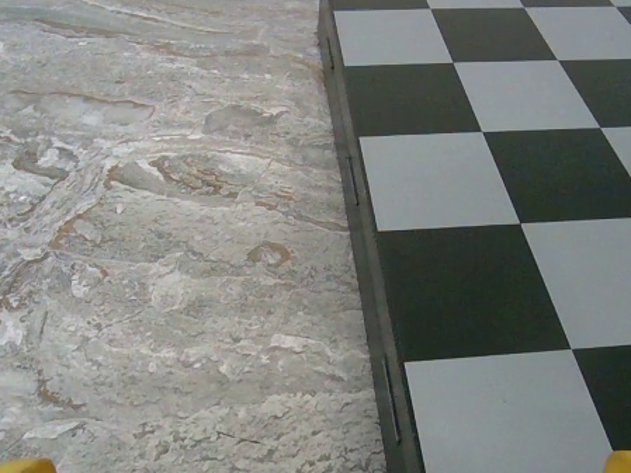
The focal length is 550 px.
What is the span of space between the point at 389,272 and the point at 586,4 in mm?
173

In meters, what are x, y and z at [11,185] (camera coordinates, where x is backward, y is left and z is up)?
(-0.216, 0.118, 0.019)

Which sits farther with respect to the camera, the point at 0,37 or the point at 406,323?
the point at 0,37

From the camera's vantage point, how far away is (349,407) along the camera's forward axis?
0.514 ft

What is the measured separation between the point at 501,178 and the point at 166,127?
0.476 ft

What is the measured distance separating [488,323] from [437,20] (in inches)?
5.63

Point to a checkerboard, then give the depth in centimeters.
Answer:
[536, 219], 15.2 centimeters

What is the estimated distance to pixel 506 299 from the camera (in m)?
0.134

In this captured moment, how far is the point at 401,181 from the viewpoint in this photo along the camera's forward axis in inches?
6.36

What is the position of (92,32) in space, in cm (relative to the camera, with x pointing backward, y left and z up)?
(-29.0, 11.5, 10.4)

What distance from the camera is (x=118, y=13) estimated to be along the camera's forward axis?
30.4 cm

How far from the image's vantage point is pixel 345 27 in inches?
8.62

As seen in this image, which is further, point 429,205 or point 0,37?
point 0,37

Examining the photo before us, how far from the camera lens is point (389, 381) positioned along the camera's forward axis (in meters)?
0.136

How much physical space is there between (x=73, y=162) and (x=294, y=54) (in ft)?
0.393

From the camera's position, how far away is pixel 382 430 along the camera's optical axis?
5.77 inches

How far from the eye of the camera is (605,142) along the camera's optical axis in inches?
6.89

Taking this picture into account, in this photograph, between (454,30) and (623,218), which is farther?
(454,30)
